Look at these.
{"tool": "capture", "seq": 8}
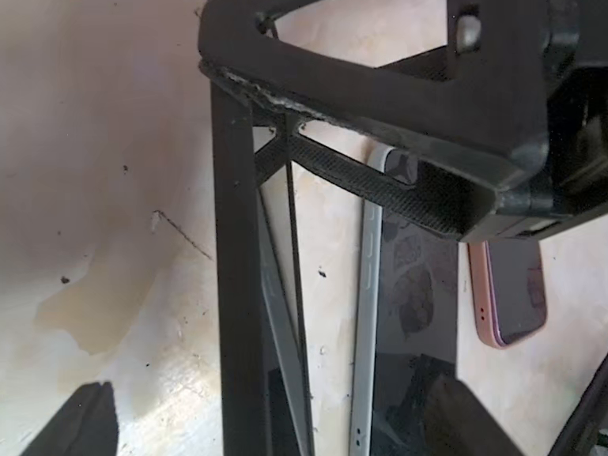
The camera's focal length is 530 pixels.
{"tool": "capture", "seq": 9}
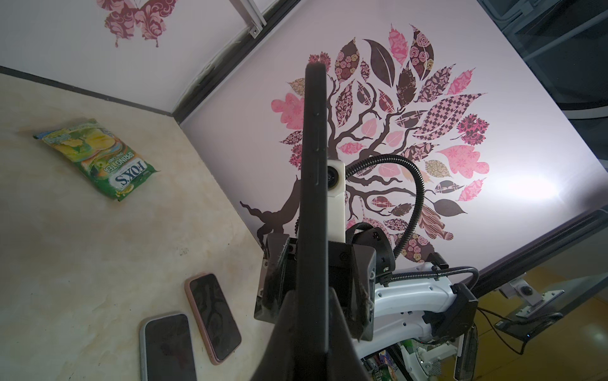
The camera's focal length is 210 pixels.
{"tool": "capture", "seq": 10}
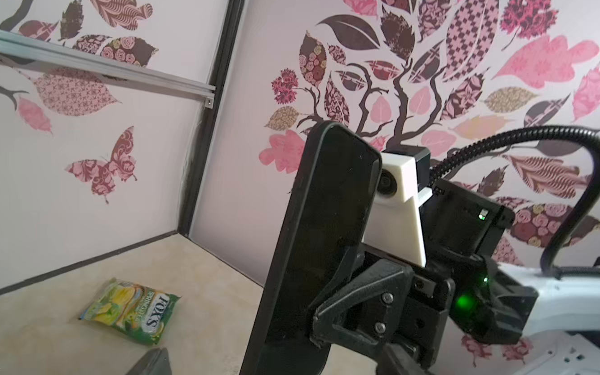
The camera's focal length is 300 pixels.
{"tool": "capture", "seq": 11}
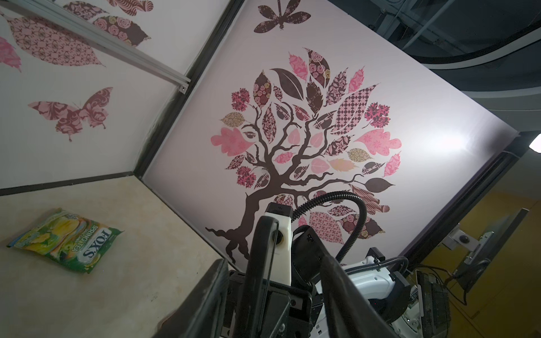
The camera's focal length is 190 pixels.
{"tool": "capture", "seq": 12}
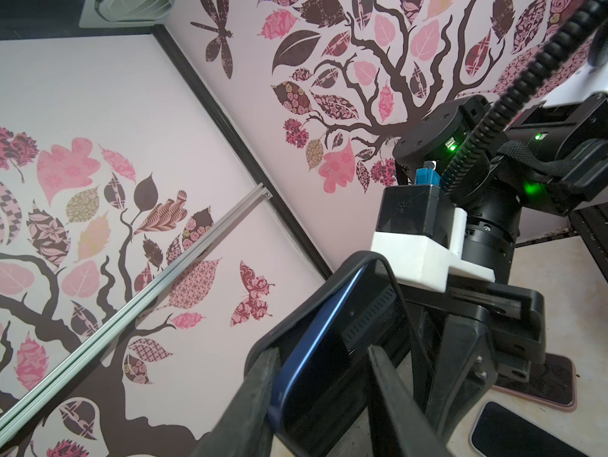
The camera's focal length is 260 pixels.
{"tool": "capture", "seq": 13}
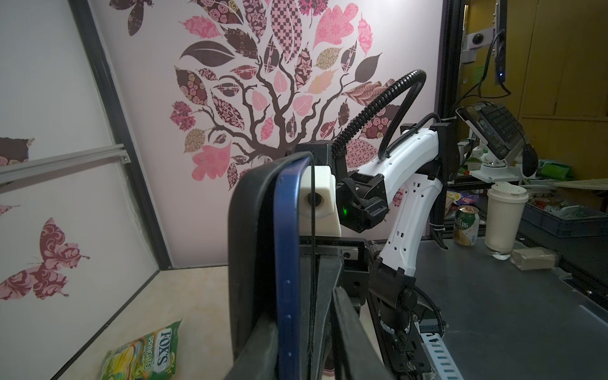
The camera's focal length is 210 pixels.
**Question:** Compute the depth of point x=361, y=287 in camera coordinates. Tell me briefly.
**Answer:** Around 19.2 cm.

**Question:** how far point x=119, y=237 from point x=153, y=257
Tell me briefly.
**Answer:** Looks like 15.9 cm.

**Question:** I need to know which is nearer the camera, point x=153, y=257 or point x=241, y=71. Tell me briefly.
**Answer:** That's point x=241, y=71.

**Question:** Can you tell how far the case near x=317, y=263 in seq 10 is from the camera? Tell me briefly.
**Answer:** That's 17.4 cm.

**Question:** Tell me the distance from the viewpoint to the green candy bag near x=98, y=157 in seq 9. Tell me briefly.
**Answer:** Approximately 39.4 cm.

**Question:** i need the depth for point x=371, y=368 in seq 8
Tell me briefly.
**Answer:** Roughly 26.5 cm.

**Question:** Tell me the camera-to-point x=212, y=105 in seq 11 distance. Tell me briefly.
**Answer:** 77.8 cm or so.

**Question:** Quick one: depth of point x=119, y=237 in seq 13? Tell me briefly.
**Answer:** That's 69.5 cm.

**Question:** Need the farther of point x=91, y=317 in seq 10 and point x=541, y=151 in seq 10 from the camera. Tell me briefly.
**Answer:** The more distant is point x=541, y=151 in seq 10.

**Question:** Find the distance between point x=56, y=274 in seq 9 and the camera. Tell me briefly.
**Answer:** Maybe 28.2 cm.

